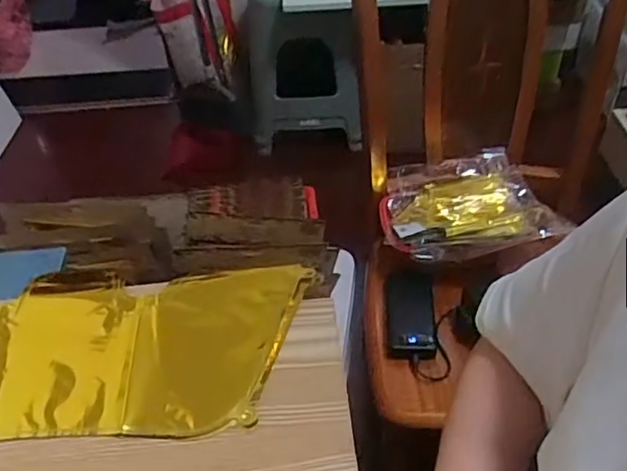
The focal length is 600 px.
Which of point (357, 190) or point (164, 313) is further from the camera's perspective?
point (357, 190)

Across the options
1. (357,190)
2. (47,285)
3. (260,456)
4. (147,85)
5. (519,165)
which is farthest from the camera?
(147,85)

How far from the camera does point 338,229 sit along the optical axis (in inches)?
56.21

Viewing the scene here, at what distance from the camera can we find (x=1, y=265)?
27.58 inches

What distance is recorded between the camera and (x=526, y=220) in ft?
3.301

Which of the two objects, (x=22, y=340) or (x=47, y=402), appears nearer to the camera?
(x=47, y=402)

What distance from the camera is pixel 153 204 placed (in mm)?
1062

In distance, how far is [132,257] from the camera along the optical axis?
2.689 feet

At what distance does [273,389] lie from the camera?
50.1 centimetres

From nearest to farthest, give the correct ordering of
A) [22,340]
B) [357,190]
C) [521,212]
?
[22,340] → [521,212] → [357,190]

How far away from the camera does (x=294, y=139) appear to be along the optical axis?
2.216 metres

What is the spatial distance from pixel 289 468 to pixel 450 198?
0.746m

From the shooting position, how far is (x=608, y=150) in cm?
122.5

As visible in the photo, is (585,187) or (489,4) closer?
(489,4)

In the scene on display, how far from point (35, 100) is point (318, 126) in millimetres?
1292

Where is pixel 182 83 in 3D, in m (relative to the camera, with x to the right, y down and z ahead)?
(-0.567, -0.658, 2.611)

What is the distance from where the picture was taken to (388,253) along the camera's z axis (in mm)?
988

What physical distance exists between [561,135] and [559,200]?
0.126 metres

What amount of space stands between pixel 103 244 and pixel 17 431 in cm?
35.9

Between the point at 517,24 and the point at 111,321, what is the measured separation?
923 millimetres

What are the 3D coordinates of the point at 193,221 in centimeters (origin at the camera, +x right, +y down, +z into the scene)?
(-17.3, -2.1, 86.7)

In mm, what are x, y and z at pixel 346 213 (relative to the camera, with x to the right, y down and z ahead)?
(78, -51, 1420)

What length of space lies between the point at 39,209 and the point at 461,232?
2.129 ft
